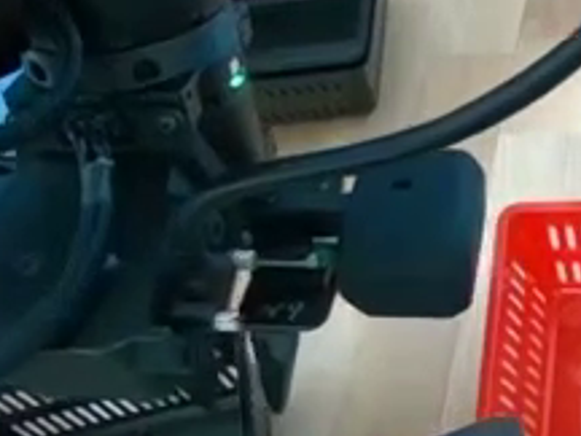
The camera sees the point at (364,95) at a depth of 45.2cm.
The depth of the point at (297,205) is 24.8cm.
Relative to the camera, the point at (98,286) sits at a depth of 21.9cm.
